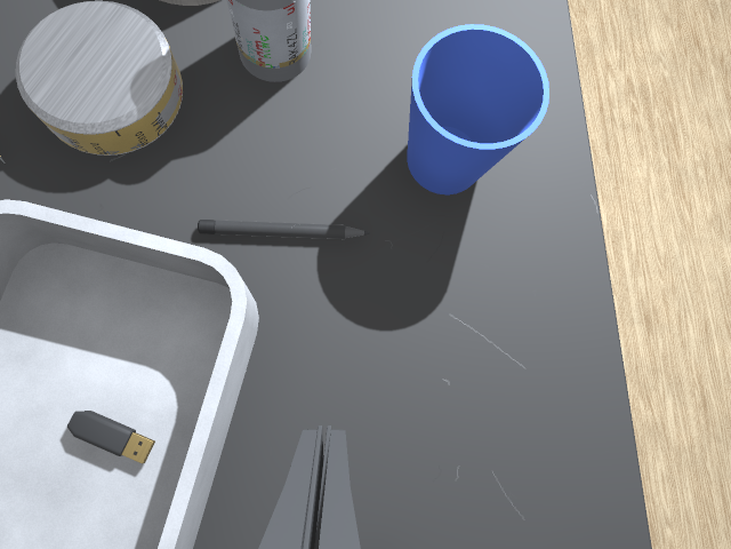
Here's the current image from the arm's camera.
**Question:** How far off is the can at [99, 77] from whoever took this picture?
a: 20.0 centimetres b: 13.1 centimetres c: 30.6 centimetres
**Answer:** c

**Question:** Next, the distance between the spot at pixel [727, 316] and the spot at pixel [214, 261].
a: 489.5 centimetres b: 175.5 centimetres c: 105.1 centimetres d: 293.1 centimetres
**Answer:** c

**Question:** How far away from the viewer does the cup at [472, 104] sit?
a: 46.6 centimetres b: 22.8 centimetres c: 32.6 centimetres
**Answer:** c

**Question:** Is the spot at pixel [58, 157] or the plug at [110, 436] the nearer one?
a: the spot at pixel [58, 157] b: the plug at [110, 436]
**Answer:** b

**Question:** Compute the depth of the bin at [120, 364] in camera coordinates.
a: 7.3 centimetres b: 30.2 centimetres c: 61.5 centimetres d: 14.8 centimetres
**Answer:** b

